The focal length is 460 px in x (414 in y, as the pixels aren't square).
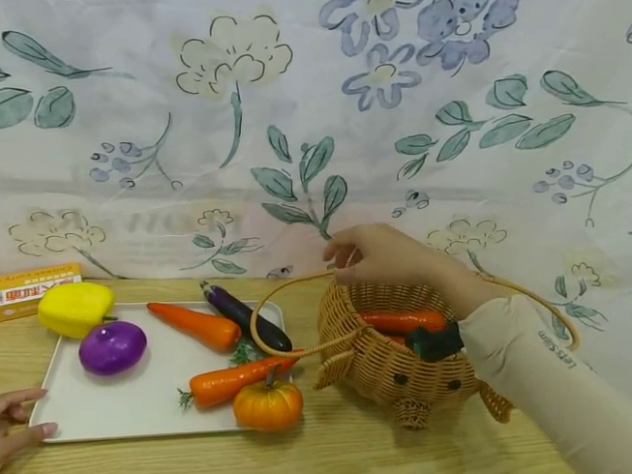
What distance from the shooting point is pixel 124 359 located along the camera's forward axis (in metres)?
0.559

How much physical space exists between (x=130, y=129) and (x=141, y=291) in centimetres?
27.5

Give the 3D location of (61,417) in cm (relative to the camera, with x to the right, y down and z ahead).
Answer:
(-29.1, 23.0, 51.5)

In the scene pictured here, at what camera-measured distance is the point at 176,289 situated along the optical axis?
69.9cm

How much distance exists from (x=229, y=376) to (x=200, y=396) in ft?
0.136

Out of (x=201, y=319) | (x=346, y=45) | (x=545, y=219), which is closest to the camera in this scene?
(x=346, y=45)

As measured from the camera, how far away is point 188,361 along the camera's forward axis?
1.968ft

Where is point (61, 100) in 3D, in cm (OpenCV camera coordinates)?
(-29.0, -17.3, 50.9)

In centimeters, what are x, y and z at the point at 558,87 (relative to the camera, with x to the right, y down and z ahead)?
(29.6, -20.3, 57.6)

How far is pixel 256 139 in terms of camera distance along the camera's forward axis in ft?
1.888

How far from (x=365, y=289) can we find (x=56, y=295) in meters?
0.430

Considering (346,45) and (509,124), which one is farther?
(509,124)

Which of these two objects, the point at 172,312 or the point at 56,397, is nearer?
the point at 56,397

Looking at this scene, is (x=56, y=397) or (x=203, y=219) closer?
(x=56, y=397)

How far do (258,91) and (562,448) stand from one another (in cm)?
47.5

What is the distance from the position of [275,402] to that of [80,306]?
291 mm

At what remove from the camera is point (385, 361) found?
51.7 cm

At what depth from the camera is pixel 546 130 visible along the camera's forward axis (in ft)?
2.033

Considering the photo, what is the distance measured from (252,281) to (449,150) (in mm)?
367

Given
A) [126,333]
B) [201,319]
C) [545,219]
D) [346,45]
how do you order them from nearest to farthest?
1. [346,45]
2. [126,333]
3. [201,319]
4. [545,219]

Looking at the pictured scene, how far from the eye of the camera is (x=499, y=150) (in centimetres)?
64.4

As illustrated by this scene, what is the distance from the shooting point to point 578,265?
2.199 feet

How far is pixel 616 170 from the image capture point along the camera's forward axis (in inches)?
23.75
